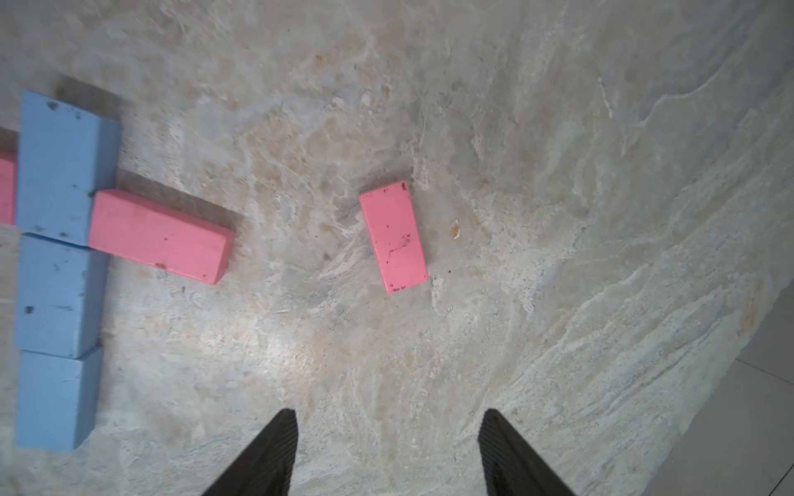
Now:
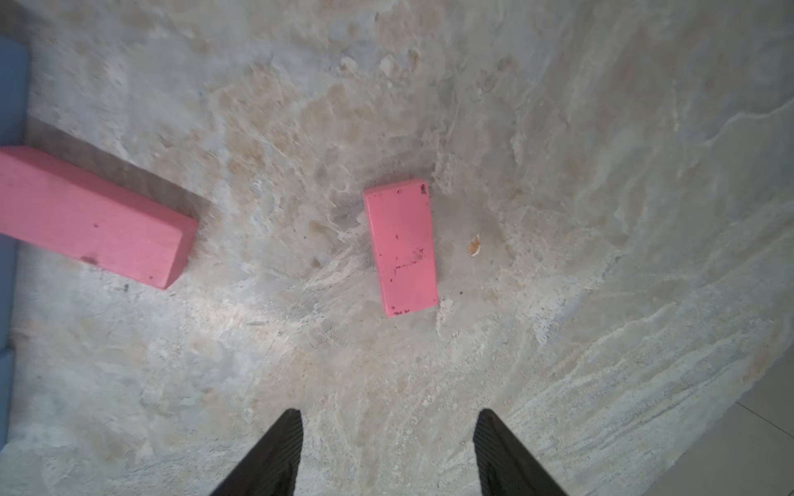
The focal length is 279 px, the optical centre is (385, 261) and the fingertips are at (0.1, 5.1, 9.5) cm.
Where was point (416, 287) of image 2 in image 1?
[408, 267]
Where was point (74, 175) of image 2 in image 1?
[149, 204]
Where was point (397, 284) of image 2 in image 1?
[392, 265]
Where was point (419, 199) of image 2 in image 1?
[401, 195]
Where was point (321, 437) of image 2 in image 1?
[343, 413]
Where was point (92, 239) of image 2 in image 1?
[163, 249]
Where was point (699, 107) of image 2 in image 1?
[627, 96]
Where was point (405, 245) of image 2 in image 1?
[395, 232]
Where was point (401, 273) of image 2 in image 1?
[394, 256]
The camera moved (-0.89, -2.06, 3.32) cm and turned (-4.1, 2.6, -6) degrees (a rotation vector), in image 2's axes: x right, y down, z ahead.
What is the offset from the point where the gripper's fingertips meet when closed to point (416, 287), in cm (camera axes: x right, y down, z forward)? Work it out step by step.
Match in image 1: (408, 267)
Lens distortion: small
Without the rotation = (408, 267) rotated by (4.1, -2.6, 6) degrees = (396, 249)
Disparity in y = 249 − 287 = -38 px
Pixels from centre = 249 − 261 = -12 px
Depth = (focal length × move down − pixels from centre × move ahead) ÷ disparity = (279 × (-2.06) − (-12) × 3.32) ÷ (-38) = (-574.74 − (-39.84)) ÷ (-38) = -534.9 ÷ (-38) = 14.1 cm
Right of the camera = (x − centre x) × depth ÷ focal length = (416 − 385) × 14.1 ÷ 279 = 1.6 cm
Down from the camera = (y − centre y) × depth ÷ focal length = (287 − 261) × 14.1 ÷ 279 = 1.3 cm
From the fingertips = (right, down, depth) − fingertips = (1.6, 1.3, 14.1) − (0.1, 5.1, 9.5) = (1.5, -3.8, 4.6) cm
Between the fingers? no
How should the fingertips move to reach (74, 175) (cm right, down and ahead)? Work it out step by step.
Match in image 1: (149, 204)
Lens distortion: small
Without the rotation = (149, 204) rotated by (4.1, -2.6, 6) degrees = (130, 153)
Disparity in x = 130 − 74 = 56 px
Pixels from centre = 130 − 385 = -255 px
Depth = (focal length × move right − pixels from centre × move ahead) ÷ disparity = (279 × (-0.89) − (-255) × 3.32) ÷ 56 = (-248.31 − (-846.6)) ÷ 56 = 598.29 ÷ 56 = 10.7 cm
Right of the camera ≈ -11.9 cm
Down from the camera ≈ -3.1 cm
From the fingertips = (right, down, depth) − fingertips = (-11.9, -3.1, 10.7) − (0.1, 5.1, 9.5) = (-12.0, -8.2, 1.2) cm
Between the fingers? no
